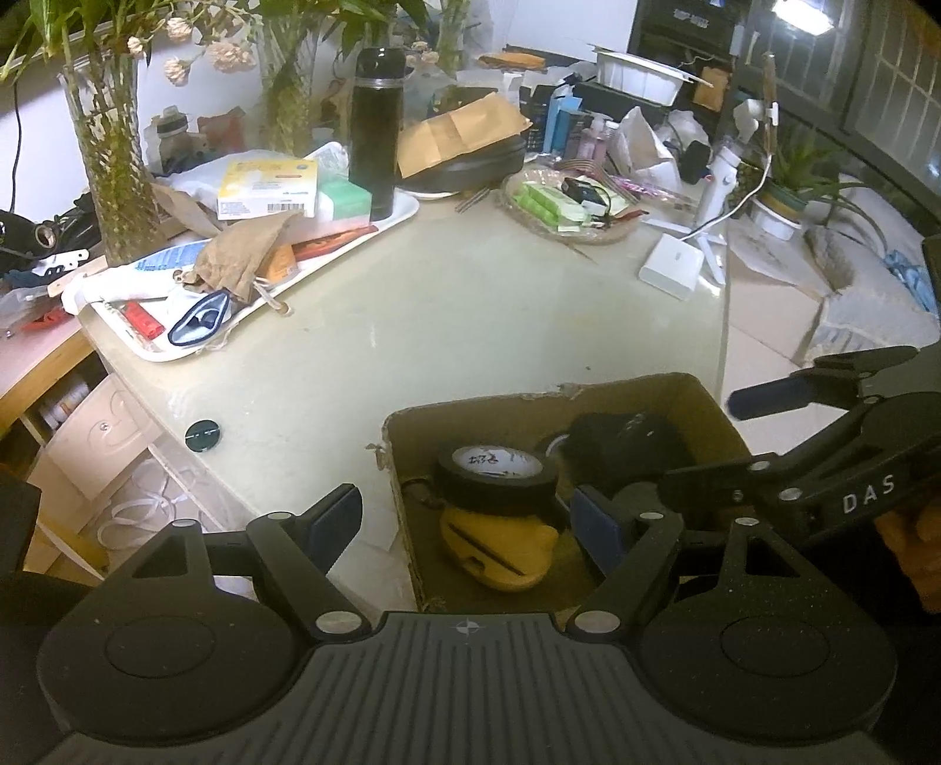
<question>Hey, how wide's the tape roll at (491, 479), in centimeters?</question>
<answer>6.6</answer>
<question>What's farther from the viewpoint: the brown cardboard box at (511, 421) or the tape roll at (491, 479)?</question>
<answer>brown cardboard box</answer>
